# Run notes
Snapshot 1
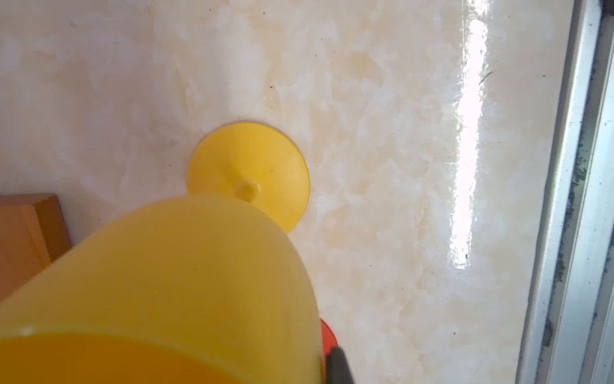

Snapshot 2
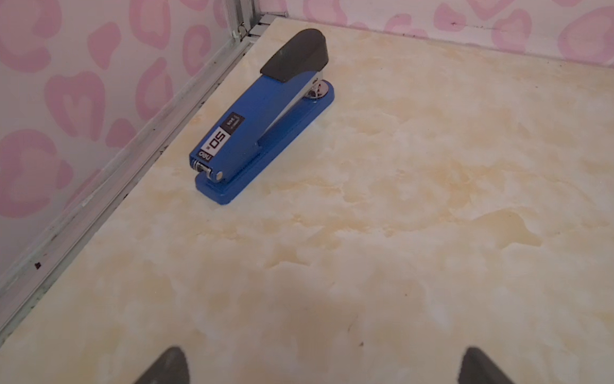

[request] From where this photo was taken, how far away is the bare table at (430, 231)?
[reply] About 238mm.
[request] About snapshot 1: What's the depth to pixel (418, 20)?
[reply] About 184mm.
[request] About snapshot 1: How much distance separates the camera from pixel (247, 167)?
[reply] About 218mm.
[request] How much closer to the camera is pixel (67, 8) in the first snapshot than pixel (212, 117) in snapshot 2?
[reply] 121mm.
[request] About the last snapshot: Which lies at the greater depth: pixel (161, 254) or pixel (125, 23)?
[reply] Pixel (125, 23).
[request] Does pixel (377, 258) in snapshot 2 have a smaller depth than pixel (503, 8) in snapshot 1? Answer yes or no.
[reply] No.
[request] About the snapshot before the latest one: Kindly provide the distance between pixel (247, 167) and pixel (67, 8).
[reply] About 131mm.
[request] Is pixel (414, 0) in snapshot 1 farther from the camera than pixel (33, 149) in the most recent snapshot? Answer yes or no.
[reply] No.
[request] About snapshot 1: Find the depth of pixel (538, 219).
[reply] About 216mm.
